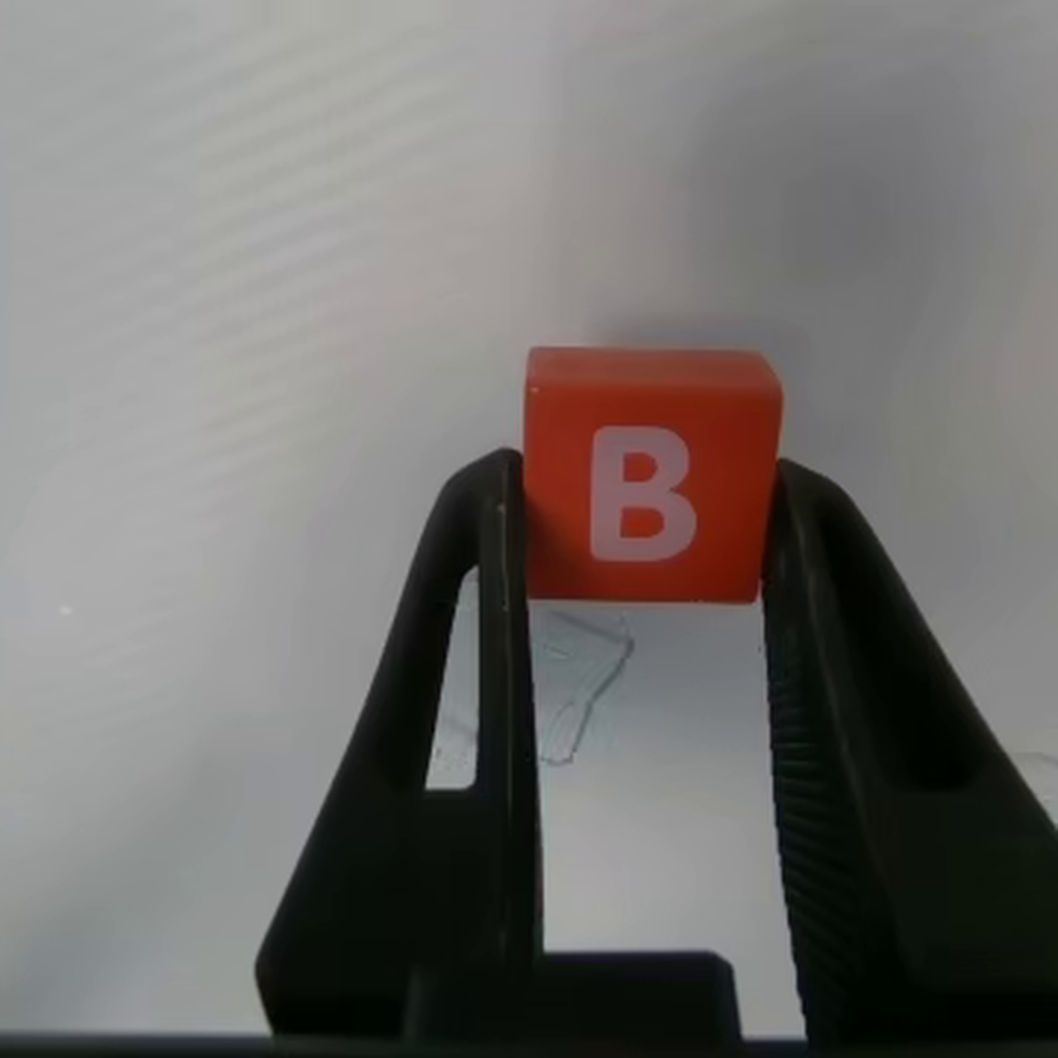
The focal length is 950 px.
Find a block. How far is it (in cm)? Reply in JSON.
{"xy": [653, 421], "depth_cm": 11.2}
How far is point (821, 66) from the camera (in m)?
0.141
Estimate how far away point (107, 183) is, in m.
0.151
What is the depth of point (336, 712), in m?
0.201
